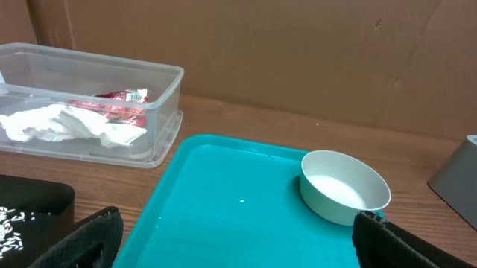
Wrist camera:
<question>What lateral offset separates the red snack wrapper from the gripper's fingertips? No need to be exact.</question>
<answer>Left: 0.16 meters.</answer>
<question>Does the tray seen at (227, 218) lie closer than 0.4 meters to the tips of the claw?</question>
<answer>Yep.</answer>
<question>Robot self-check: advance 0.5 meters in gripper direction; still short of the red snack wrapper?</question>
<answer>Nope.</answer>
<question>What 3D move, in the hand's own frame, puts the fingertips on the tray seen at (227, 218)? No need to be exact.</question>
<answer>Left: 0.01 meters, down: 0.15 meters, forward: 0.15 meters.</answer>
